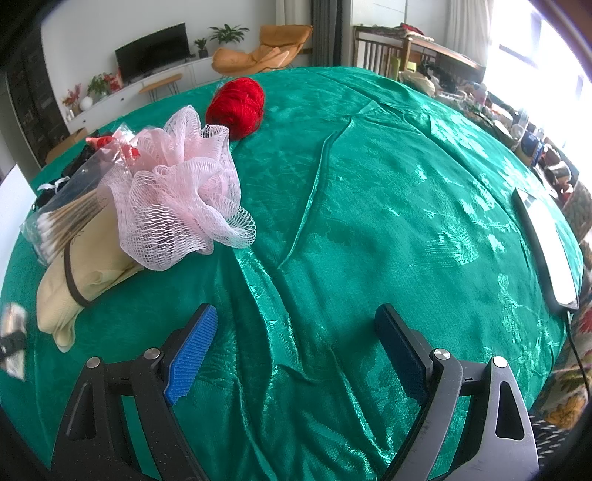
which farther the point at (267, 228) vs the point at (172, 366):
the point at (267, 228)
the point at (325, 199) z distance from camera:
15.5 cm
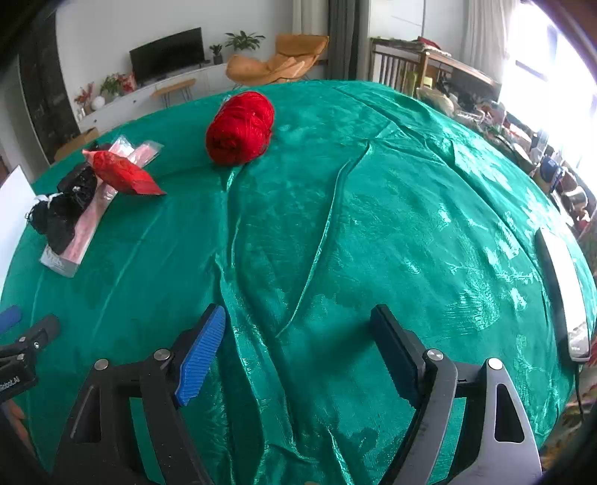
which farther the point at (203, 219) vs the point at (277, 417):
the point at (203, 219)
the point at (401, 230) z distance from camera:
14.4 cm
